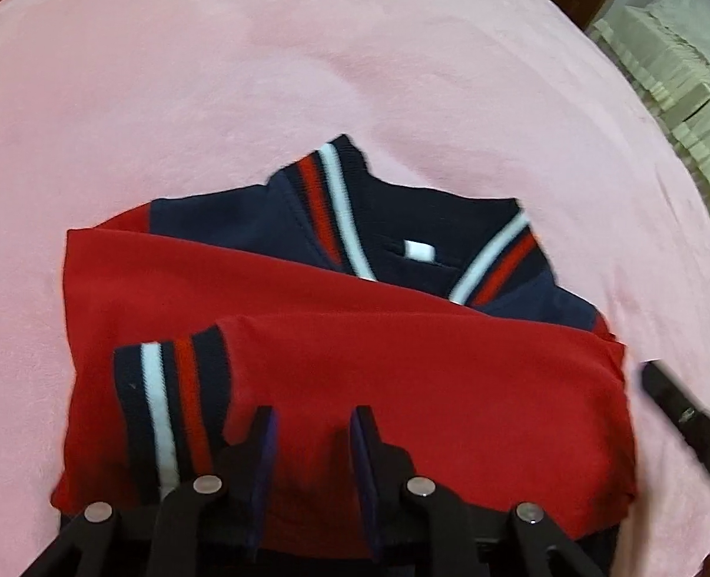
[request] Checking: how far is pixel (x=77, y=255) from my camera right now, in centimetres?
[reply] approximately 10.5 cm
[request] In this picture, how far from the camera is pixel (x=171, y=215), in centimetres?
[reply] approximately 12.1 cm
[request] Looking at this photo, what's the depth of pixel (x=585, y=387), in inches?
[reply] approximately 5.3 in
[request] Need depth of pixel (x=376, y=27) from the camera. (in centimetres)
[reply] approximately 25.6 cm
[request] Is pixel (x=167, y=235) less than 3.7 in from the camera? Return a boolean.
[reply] false
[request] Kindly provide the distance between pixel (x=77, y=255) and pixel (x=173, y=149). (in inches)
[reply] approximately 2.9 in
